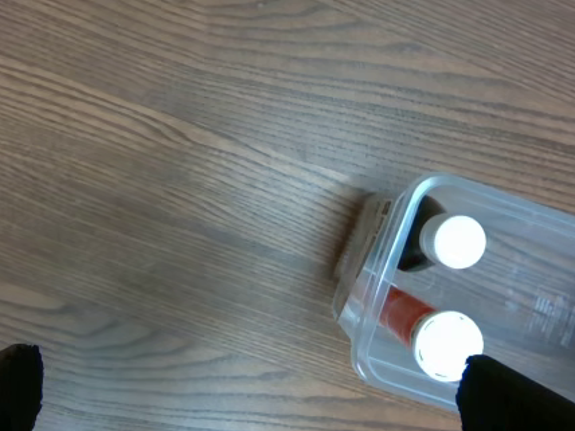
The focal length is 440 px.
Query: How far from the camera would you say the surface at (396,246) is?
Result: The surface at (396,246) sits about 269 mm away.
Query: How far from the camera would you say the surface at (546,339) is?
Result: The surface at (546,339) sits about 391 mm away.
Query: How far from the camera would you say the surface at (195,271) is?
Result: The surface at (195,271) sits about 335 mm away.
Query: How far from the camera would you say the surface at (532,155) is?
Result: The surface at (532,155) sits about 381 mm away.
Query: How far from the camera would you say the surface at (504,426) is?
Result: The surface at (504,426) sits about 83 mm away.
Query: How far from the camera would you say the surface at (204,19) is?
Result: The surface at (204,19) sits about 327 mm away.
